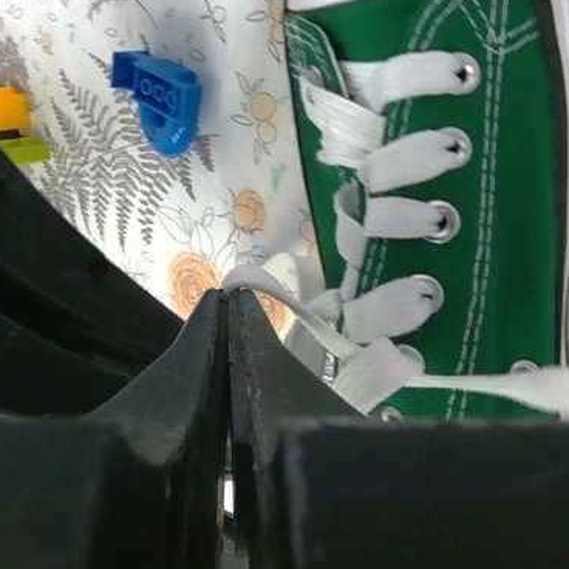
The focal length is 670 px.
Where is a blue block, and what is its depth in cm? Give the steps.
Pixel: (161, 84)
Edge pixels: (135, 51), (192, 139)
Size in the image = sqrt((192 - 135)**2 + (139 - 51)**2) = 105 px
True size ~ 4.6 cm
Depth = focal length * true size / size in the image = 670 * 4.6 / 105 = 29.4 cm
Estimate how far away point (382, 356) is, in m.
0.153
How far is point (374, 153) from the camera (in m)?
0.158
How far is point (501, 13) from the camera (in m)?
0.151
